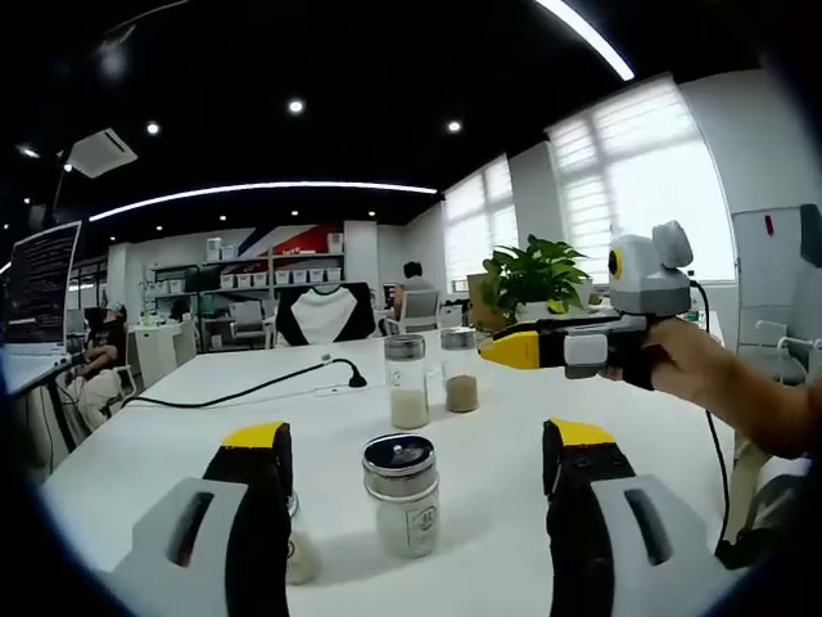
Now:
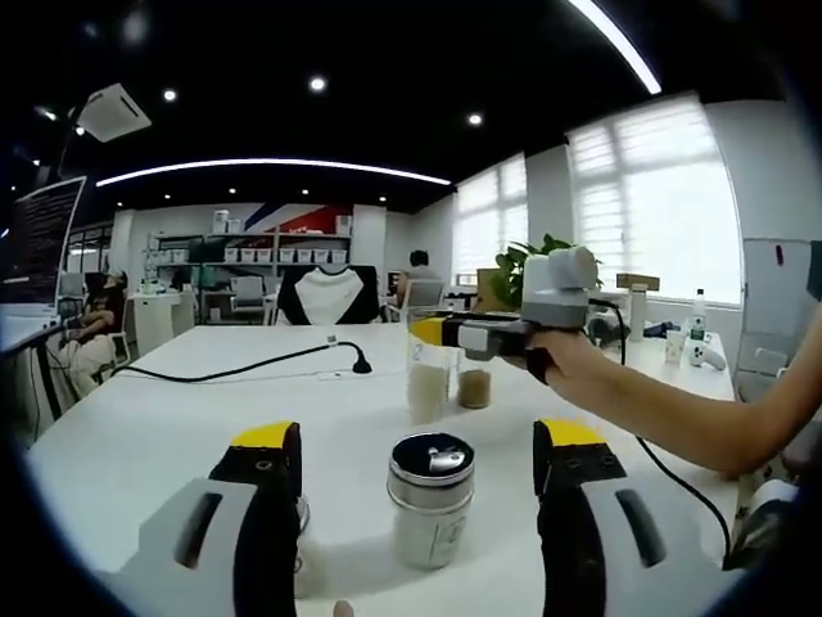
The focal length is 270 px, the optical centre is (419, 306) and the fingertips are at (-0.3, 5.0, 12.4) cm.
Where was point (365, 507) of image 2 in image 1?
[357, 505]
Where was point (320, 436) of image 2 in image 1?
[317, 446]
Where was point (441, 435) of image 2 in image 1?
[407, 435]
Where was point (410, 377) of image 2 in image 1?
[396, 387]
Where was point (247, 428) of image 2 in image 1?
[237, 429]
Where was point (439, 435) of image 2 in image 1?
[406, 435]
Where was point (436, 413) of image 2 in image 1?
[424, 418]
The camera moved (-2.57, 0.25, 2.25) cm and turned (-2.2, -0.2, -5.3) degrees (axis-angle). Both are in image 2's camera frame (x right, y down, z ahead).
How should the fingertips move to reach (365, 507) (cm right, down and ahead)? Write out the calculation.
Match in image 1: (357, 505)
Lens distortion: too large to triangulate
Estimated depth ≈ 16.6 cm
Right of the camera ≈ -4.3 cm
Down from the camera ≈ 15.8 cm
Offset = (right, down, depth) - fingertips = (-4.3, 15.8, 16.6) - (-0.3, 5.0, 12.4) = (-4.0, 10.8, 4.2) cm
Is that point where the fingertips would close? no
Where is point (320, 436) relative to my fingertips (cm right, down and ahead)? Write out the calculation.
Match in image 1: (317, 446)
Lens distortion: too large to triangulate
Estimated depth ≈ 26.5 cm
Right of the camera ≈ -11.2 cm
Down from the camera ≈ 14.7 cm
Offset = (right, down, depth) - fingertips = (-11.2, 14.7, 26.5) - (-0.3, 5.0, 12.4) = (-10.9, 9.7, 14.1) cm
Is that point where the fingertips would close? no
